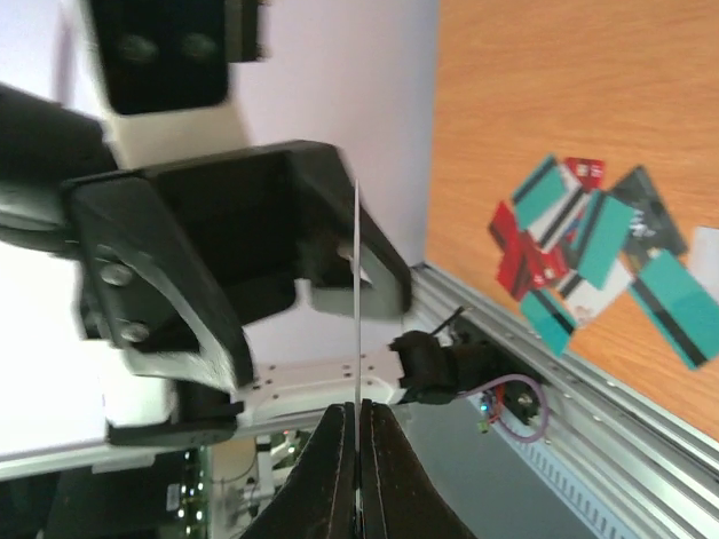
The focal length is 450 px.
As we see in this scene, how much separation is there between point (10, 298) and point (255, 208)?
72.9 cm

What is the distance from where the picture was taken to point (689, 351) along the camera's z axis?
35.3 centimetres

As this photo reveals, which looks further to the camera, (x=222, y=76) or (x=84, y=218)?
(x=222, y=76)

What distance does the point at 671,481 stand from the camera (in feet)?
1.232

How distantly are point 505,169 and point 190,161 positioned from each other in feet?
1.570

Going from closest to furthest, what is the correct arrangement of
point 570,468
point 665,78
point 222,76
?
point 222,76
point 665,78
point 570,468

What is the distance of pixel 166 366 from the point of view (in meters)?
0.139

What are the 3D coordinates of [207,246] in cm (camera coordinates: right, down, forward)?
(-5.7, -0.9, 16.9)

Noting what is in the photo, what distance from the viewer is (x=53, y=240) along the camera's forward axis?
0.227 m

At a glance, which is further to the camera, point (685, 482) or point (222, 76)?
point (685, 482)

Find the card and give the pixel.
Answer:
(357,292)

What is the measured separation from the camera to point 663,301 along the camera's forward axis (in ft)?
1.215

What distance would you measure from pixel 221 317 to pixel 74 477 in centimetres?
102.5

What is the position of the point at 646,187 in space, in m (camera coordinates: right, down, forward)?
(0.241, -0.069, 0.377)

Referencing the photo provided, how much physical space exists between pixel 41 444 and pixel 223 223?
86.7 centimetres

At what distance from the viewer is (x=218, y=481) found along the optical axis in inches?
38.78

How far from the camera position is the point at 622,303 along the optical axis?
0.410m

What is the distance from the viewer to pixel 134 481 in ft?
2.956
